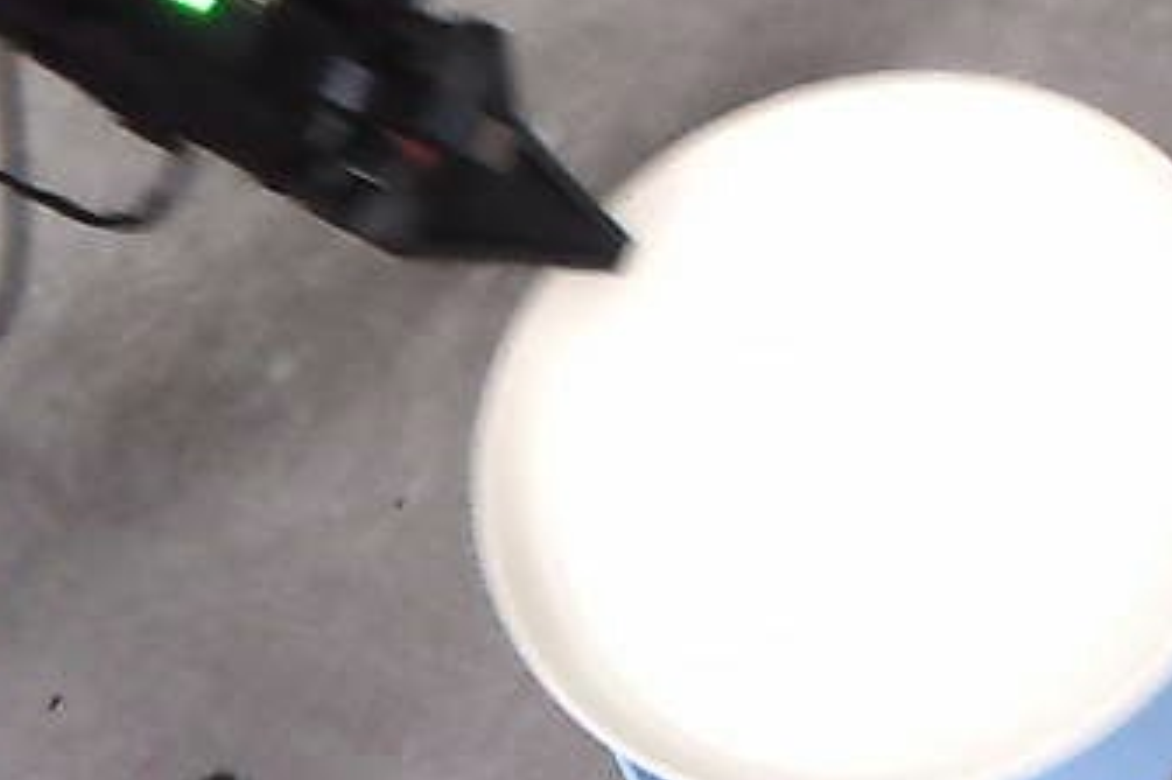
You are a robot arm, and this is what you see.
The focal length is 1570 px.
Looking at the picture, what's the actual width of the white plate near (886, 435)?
approximately 19.4 centimetres

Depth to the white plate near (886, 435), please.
approximately 40.1 centimetres

